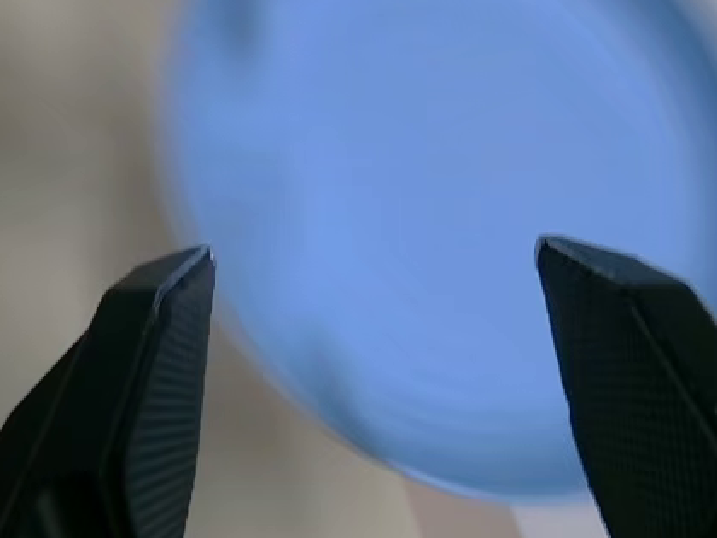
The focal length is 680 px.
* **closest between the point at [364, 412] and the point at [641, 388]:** The point at [641, 388]
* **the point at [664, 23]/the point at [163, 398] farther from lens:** The point at [664, 23]
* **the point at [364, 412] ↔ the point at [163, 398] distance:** 10.4 cm
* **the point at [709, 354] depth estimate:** 7.0 cm
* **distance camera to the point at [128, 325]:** 7.1 cm
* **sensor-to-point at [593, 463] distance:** 8.7 cm
